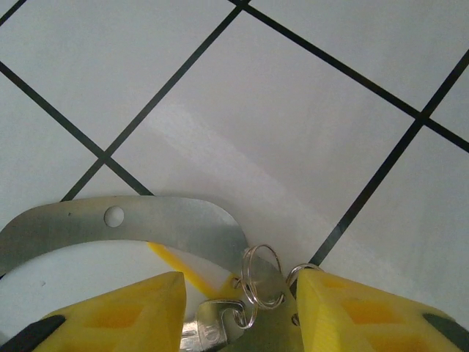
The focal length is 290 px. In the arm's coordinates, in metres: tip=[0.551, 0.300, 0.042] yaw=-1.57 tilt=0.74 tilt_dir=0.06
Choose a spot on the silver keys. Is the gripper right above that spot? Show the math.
Silver keys: at (216, 323)
Spot straight below the gripper: (243, 281)
Gap right in the picture ≈ -0.011 m
Gap up in the picture ≈ -0.015 m
Picture right, in the arm's axes = (cos(yaw), sin(yaw)) = (cos(-1.57), sin(-1.57)) = (0.001, -1.000)
Picture up, in the arm's axes = (-sin(yaw), cos(yaw)) = (1.000, 0.001)
Move = gap right × picture right + gap up × picture up = -0.011 × (0.001, -1.000) + (-0.015) × (1.000, 0.001) = (-0.015, 0.011) m
Target = tip + move = (0.551, 0.300) + (-0.015, 0.011) = (0.536, 0.311) m
Length of the move = √((-0.015)² + 0.011²) = 0.019 m
Lined up (within 0.02 m)? 0.019 < 0.02, so yes
